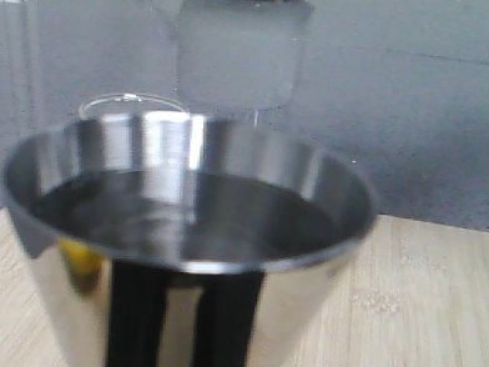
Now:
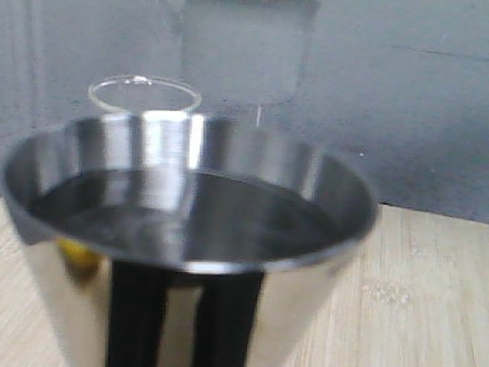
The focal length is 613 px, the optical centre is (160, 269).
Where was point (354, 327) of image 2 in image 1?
[345, 337]
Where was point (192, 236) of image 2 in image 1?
moved
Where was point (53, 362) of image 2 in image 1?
out of view
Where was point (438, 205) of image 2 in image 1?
[430, 211]
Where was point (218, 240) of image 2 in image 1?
moved
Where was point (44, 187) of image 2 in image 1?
moved
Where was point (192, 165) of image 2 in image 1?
moved
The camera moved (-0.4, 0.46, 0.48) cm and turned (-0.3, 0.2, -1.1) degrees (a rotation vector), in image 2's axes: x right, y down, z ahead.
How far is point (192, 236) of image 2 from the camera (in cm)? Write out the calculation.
Same point in image 1: it moved, so can't triangulate
Depth by eye ≈ 9.9 cm
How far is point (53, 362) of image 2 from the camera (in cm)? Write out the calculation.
Same point in image 1: out of view, so can't triangulate
Depth by eye ≈ 21.8 cm
